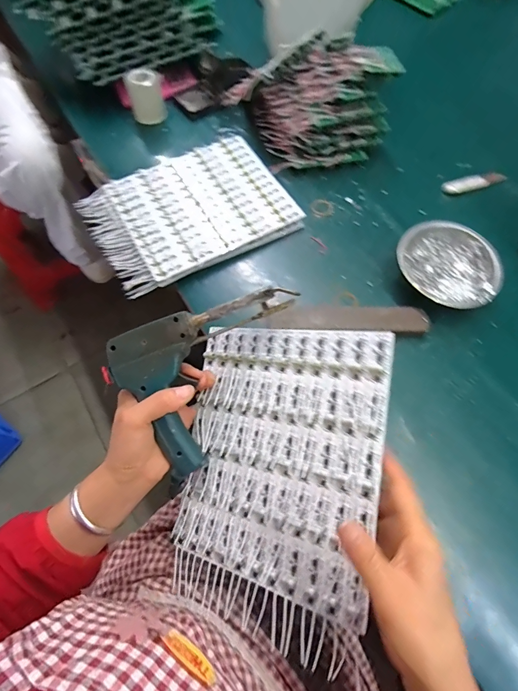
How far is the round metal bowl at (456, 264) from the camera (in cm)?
48.3
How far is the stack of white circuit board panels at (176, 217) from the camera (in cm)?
53.8
